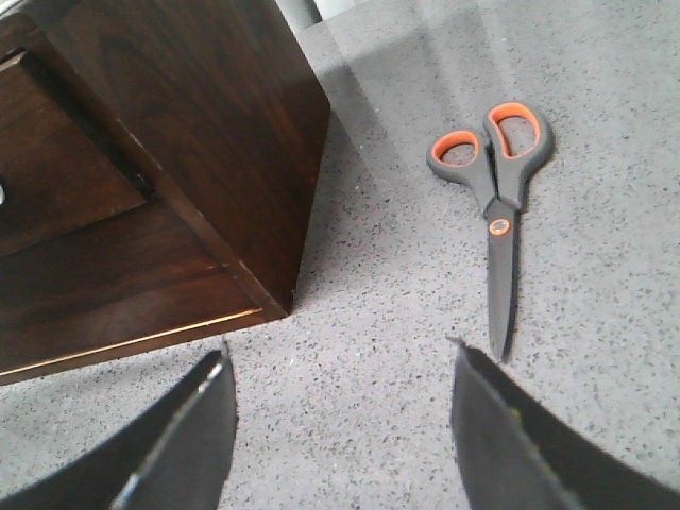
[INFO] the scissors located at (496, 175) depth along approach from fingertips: 17.0 cm
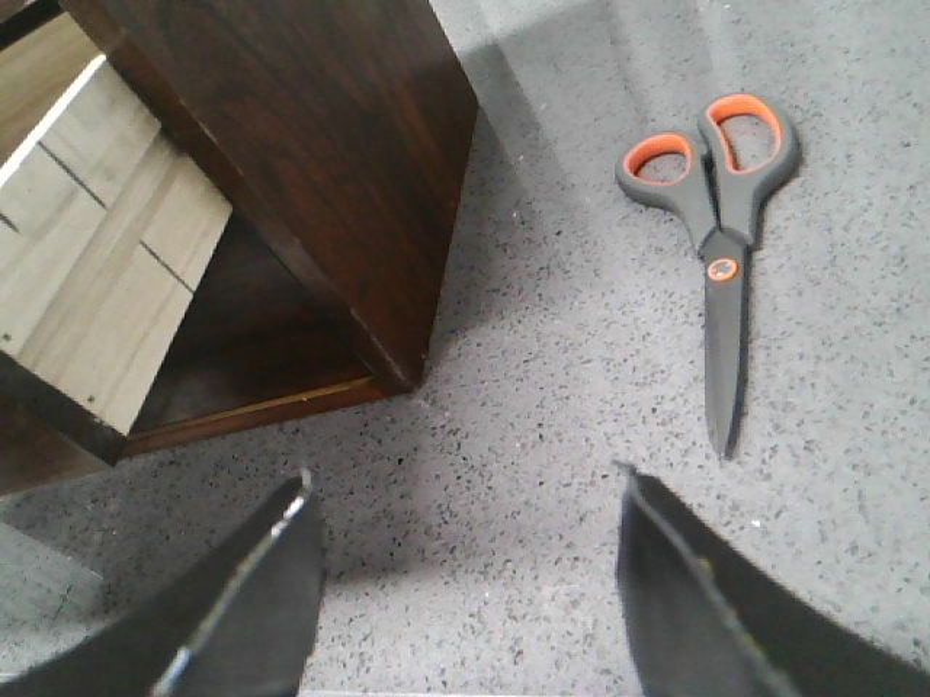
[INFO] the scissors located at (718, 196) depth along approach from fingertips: 16.6 cm
